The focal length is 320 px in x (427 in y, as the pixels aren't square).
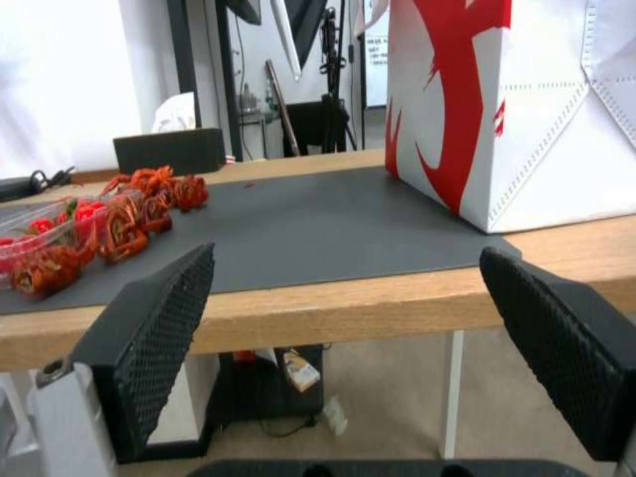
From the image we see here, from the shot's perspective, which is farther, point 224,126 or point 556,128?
point 224,126

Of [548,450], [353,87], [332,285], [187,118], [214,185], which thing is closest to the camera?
[332,285]

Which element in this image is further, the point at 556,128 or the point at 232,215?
the point at 232,215

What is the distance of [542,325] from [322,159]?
692 millimetres

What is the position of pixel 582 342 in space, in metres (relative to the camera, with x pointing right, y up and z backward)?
(0.059, -0.018, -0.071)

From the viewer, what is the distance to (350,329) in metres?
0.215

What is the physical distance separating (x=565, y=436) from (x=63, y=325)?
4.587ft

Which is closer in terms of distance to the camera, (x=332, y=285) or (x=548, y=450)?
(x=332, y=285)

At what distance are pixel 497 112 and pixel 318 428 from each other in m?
1.092

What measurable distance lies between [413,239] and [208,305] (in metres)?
0.178

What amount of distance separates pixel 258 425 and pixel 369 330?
111.8cm

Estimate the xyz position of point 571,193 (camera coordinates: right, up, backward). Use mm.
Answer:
(223, 30, -282)

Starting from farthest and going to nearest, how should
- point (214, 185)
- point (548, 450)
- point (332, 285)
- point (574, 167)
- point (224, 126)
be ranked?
point (224, 126) → point (548, 450) → point (214, 185) → point (574, 167) → point (332, 285)

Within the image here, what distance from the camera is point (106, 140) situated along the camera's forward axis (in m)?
0.813

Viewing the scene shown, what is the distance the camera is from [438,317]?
0.691 ft

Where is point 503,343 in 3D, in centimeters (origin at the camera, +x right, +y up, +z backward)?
(85.0, -36.8, -147.8)

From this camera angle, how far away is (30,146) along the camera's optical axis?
0.842 metres

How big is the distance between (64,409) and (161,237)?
0.345 metres

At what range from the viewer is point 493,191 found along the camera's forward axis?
0.892ft

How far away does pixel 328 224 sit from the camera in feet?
1.147

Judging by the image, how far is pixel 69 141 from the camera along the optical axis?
0.817m

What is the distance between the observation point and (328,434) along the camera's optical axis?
1.137 meters

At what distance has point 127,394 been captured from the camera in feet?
0.232
